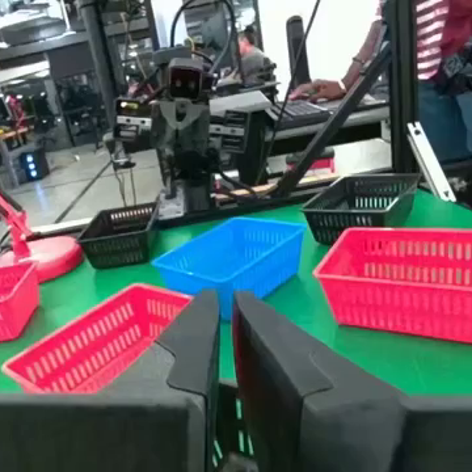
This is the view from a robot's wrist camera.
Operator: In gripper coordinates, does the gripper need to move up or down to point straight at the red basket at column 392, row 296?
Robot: Down.
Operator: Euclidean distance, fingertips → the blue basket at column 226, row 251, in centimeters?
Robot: About 43.8 centimeters.
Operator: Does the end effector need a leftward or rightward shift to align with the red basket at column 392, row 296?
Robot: Right.
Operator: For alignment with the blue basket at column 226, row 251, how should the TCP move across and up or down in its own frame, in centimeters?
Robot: Right: 4.2 centimeters, then down: 14.4 centimeters.
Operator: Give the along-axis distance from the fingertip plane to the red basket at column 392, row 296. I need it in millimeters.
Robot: About 212 millimeters.
